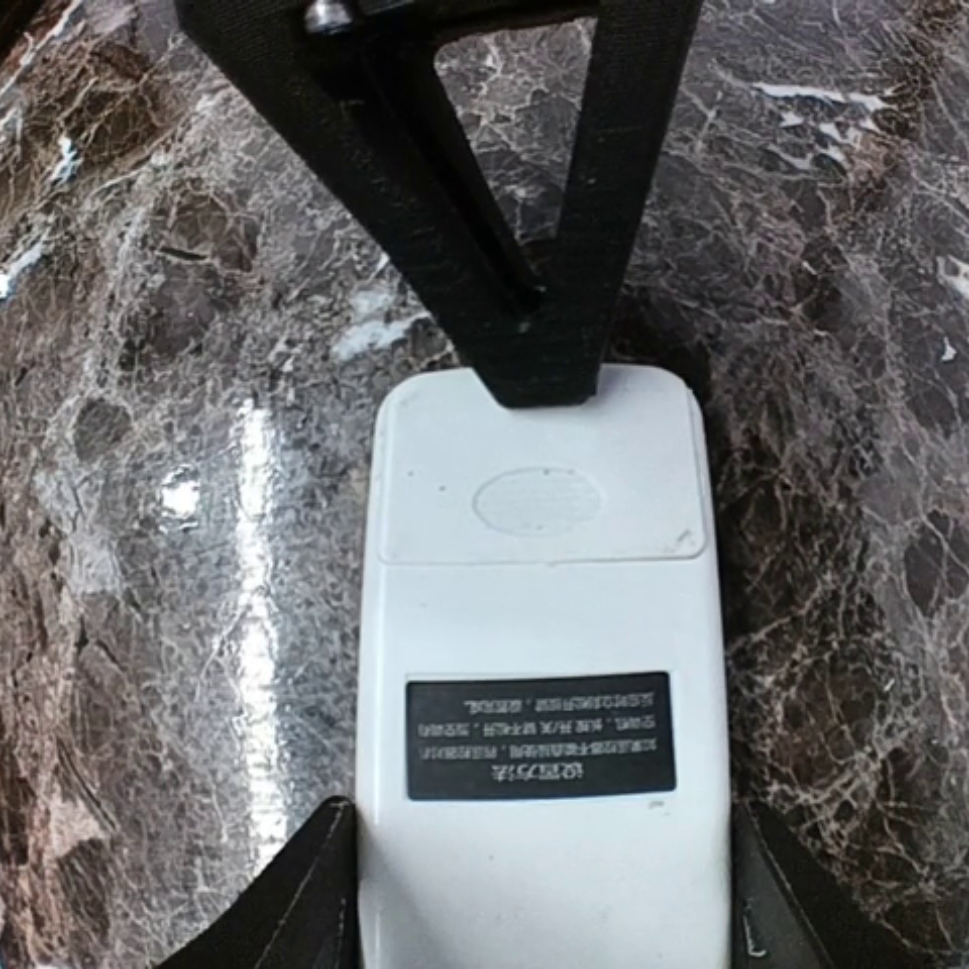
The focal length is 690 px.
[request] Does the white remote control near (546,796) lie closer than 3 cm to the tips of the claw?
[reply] yes
